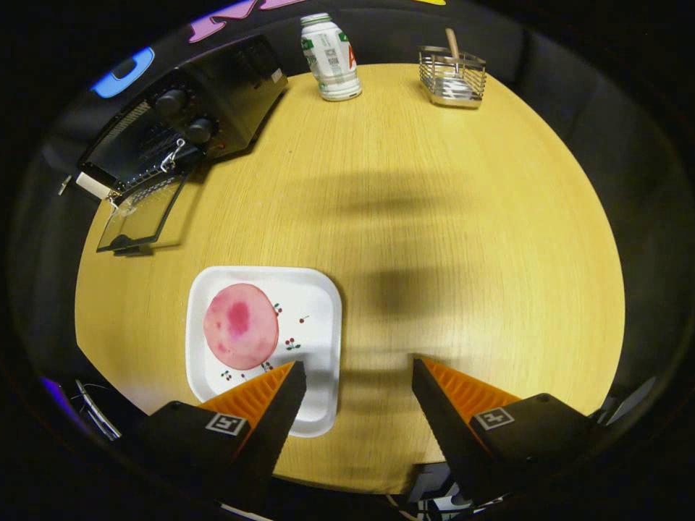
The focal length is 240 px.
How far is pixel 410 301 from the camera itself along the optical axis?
0.582 feet

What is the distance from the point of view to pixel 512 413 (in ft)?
0.181

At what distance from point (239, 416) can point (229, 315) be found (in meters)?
0.145

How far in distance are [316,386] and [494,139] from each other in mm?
347

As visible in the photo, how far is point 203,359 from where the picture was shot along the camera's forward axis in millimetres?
202

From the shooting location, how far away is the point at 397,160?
0.218 meters

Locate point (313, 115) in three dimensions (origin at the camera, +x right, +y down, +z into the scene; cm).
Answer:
(-5.1, -23.4, 27.1)

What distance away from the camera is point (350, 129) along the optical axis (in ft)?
0.806

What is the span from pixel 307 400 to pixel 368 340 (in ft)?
0.278

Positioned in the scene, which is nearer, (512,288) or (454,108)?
(512,288)

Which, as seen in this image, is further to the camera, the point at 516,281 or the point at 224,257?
the point at 224,257

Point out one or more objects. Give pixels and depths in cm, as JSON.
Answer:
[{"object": "table", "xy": [439, 239], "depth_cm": 18.6}]

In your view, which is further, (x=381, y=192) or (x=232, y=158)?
(x=232, y=158)

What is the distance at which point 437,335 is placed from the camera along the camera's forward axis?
165 mm

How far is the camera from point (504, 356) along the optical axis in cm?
14.6

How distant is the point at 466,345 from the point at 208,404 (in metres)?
0.179

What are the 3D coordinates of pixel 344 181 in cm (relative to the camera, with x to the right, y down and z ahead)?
(-0.3, -9.0, 22.3)

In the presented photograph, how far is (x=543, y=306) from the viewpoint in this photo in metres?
0.147
